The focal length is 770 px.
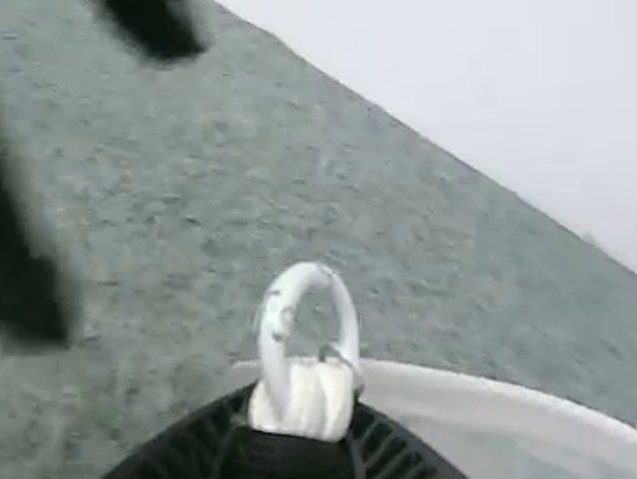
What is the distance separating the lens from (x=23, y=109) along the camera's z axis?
0.445 m

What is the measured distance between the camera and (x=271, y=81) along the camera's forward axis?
53.5 cm

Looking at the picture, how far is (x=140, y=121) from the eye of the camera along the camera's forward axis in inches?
18.34

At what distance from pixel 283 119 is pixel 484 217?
14.5 cm

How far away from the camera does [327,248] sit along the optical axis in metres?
0.432

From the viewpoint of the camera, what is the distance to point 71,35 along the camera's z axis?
20.02 inches

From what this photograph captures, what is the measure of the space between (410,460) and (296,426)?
0.017 m

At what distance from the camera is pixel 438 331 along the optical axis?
0.409m

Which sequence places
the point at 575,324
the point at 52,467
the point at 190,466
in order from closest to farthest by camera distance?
the point at 190,466 < the point at 52,467 < the point at 575,324

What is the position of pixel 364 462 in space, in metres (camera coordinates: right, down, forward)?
(0.006, 0.031, 0.108)

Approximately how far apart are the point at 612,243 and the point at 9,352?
38.0 centimetres

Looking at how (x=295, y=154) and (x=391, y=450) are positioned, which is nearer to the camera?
(x=391, y=450)

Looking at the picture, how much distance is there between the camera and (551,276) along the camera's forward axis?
0.469 metres

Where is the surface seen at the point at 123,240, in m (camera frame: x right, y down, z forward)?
(-0.098, 0.000, 0.396)

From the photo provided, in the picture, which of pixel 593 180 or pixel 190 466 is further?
pixel 593 180

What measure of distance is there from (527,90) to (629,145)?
7.5 cm

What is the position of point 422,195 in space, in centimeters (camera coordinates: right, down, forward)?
(6.6, -2.8, 49.1)

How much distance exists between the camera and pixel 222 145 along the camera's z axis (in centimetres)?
47.2

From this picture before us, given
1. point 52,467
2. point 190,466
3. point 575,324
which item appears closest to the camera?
point 190,466

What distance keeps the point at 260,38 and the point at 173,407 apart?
324 mm

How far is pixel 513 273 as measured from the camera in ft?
1.513

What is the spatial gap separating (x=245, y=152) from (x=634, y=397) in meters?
0.262

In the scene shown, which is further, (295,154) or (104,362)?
(295,154)
